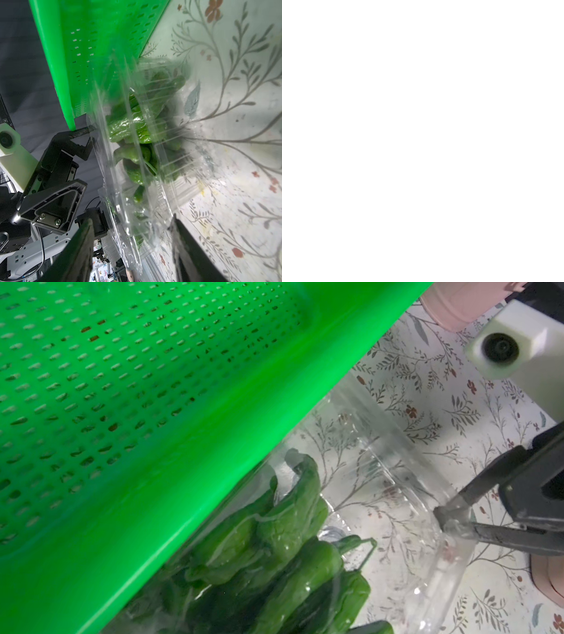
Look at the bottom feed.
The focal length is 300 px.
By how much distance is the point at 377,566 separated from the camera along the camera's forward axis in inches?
9.27

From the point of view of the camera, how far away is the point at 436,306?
39.4cm

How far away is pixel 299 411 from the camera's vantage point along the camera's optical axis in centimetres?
12.2

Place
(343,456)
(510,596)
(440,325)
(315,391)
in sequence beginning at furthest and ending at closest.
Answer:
(440,325) → (510,596) → (343,456) → (315,391)

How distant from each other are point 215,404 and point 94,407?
74mm

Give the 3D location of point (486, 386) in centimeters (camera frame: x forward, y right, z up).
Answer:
(41.9, 24.8, 8.1)

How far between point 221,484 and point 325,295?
0.237 metres

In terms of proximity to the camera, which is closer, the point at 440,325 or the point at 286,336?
the point at 286,336

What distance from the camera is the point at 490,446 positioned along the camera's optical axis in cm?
37.6

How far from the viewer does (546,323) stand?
0.638 feet

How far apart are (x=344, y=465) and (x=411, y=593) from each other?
10.7cm

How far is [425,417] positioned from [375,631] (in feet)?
0.782

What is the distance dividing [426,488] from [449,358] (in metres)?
0.179

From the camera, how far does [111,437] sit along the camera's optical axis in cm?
16.4

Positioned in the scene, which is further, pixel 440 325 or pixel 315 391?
pixel 440 325

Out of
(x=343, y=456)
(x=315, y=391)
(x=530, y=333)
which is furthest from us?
(x=343, y=456)

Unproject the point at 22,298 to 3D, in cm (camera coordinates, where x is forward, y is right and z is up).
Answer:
(16.1, -14.6, 8.4)

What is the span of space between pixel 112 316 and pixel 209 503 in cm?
15.9

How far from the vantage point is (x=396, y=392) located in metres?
0.319

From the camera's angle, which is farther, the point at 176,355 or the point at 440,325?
the point at 440,325

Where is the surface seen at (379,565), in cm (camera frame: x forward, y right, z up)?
(23.7, 7.2, -7.8)

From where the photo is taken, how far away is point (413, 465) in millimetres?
296

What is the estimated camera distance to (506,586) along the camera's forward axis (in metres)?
0.308
